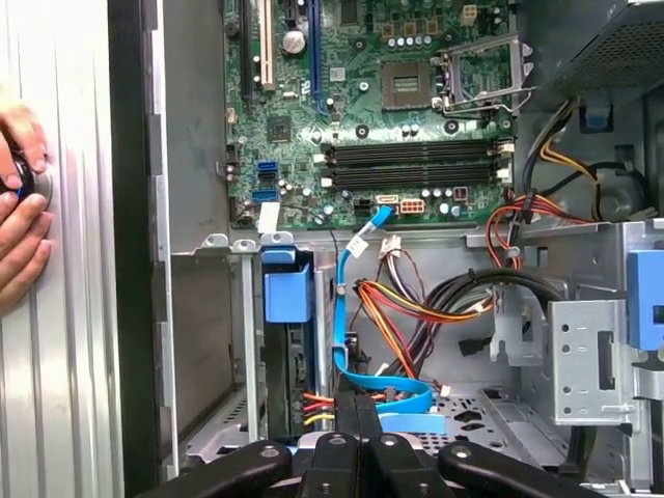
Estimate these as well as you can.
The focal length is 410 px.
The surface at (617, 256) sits 20cm from the camera.
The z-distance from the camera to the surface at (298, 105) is 36cm.
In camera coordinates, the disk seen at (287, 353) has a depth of 22cm.
